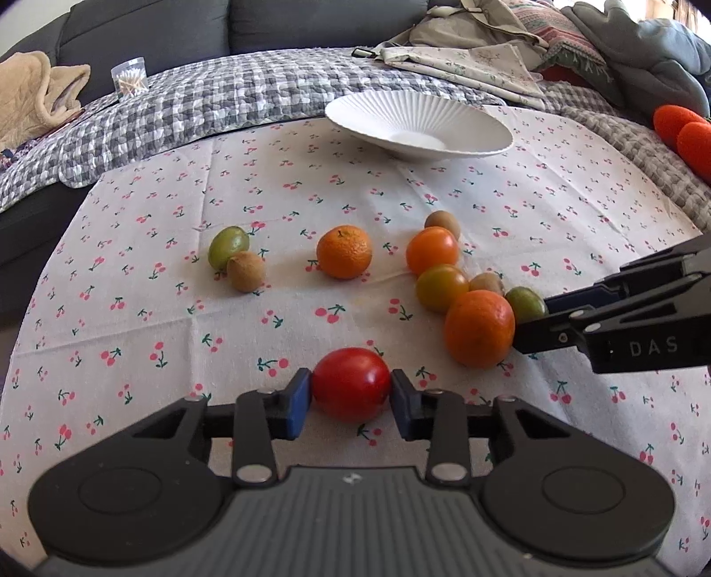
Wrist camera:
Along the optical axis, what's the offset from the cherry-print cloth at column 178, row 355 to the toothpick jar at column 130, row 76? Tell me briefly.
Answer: About 239 mm further away.
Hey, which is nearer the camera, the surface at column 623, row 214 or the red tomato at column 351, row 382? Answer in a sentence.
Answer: The closer one is the red tomato at column 351, row 382.
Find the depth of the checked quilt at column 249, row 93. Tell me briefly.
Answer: 392 mm or so.
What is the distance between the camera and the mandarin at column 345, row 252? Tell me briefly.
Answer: 207 mm from the camera.
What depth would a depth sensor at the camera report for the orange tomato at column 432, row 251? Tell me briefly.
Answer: 203 mm.
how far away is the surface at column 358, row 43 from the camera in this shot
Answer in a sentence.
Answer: The depth is 717 mm.
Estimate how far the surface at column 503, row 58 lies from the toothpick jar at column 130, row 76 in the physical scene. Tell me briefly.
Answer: Best guess: 754 mm.
